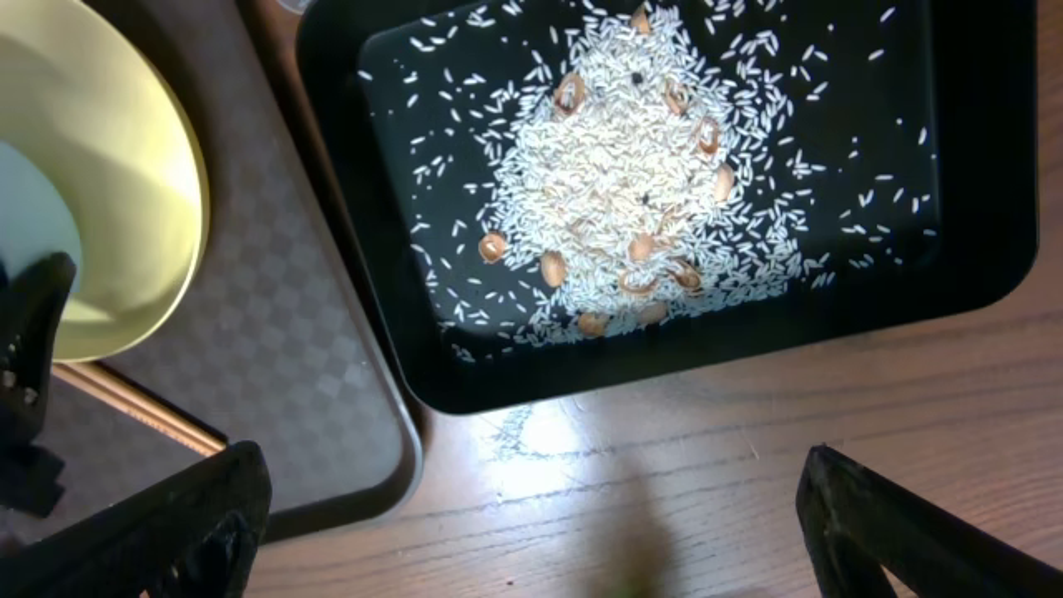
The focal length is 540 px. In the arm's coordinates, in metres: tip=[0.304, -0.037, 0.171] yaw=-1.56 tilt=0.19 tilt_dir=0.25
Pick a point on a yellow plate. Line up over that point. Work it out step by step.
Yellow plate: at (93, 122)
Going straight down, the gripper lands at: (544, 280)
Error right in the image ≈ -0.222 m
Error up in the image ≈ 0.075 m
Image right, in the arm's axes = (cos(yaw), sin(yaw)) = (cos(-1.56), sin(-1.56)) = (0.011, -1.000)
Image up, in the arm's axes = (-sin(yaw), cos(yaw)) = (1.000, 0.011)
Move = error right × image right + error up × image up = -0.222 × (0.011, -1.000) + 0.075 × (1.000, 0.011) = (0.073, 0.223) m
New position = tip + move = (0.304, -0.037) + (0.073, 0.223) = (0.377, 0.186) m
Distance to move = √(0.073² + 0.223²) = 0.235 m
Lined up already (within 0.02 m)? 0.235 ≥ 0.02, so no
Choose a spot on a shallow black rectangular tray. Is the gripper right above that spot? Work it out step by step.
Shallow black rectangular tray: at (975, 93)
Going straight down, the gripper lands at: (544, 280)
Error right in the image ≈ 0.177 m
Error up in the image ≈ 0.086 m
Image right, in the arm's axes = (cos(yaw), sin(yaw)) = (cos(-1.56), sin(-1.56)) = (0.011, -1.000)
Image up, in the arm's axes = (-sin(yaw), cos(yaw)) = (1.000, 0.011)
Move = error right × image right + error up × image up = 0.177 × (0.011, -1.000) + 0.086 × (1.000, 0.011) = (0.088, -0.176) m
New position = tip + move = (0.304, -0.037) + (0.088, -0.176) = (0.392, -0.213) m
Distance to move = √(0.088² + (-0.176)²) = 0.197 m
Lined up (within 0.02 m)? 0.197 ≥ 0.02, so no
